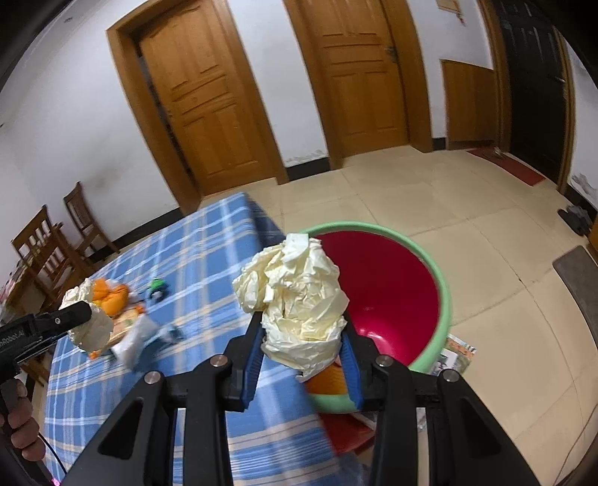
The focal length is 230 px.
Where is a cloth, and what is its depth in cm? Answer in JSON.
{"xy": [289, 280], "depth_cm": 10.4}
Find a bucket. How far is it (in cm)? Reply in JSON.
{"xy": [395, 287], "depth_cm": 33.1}
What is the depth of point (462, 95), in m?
1.242
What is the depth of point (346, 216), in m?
1.257
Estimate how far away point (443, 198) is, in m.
1.157
